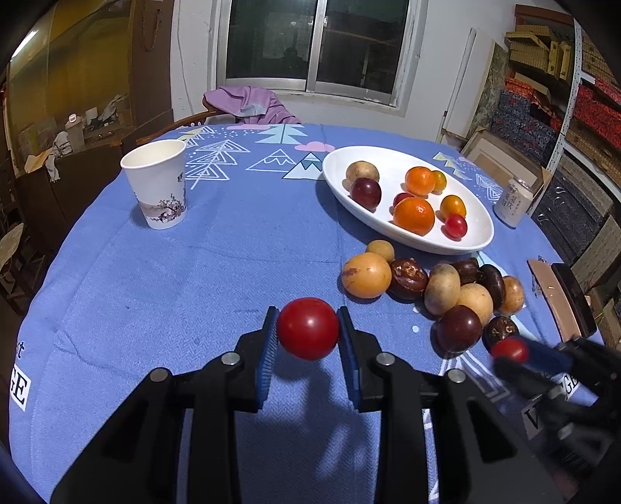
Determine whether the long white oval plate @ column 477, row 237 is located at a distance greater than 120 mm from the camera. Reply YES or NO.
YES.
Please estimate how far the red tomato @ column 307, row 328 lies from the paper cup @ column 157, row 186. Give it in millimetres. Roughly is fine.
Somewhere around 197 mm.
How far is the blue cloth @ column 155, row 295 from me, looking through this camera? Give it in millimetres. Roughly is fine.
Around 171 mm.
